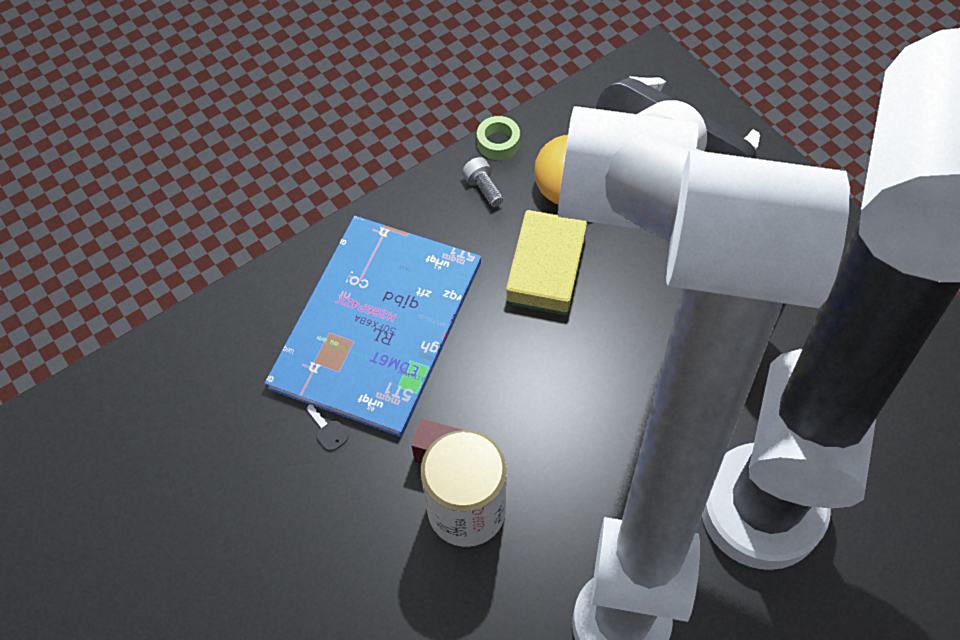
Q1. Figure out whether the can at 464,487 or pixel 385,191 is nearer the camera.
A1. the can at 464,487

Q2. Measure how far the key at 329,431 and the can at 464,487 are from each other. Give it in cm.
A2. about 19.9 cm

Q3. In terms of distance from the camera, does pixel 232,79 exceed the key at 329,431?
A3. yes

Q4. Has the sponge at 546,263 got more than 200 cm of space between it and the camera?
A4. no

